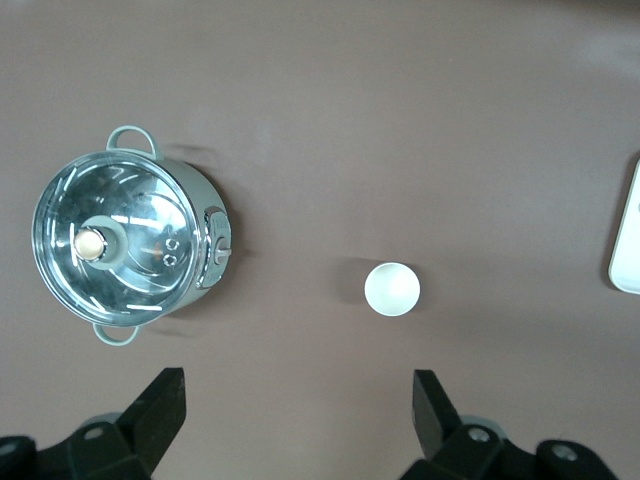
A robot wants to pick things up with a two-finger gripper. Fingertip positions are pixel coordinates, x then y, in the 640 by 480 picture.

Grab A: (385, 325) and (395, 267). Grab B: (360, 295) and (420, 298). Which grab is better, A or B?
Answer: B

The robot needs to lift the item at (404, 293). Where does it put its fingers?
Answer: [[362, 296], [419, 274]]

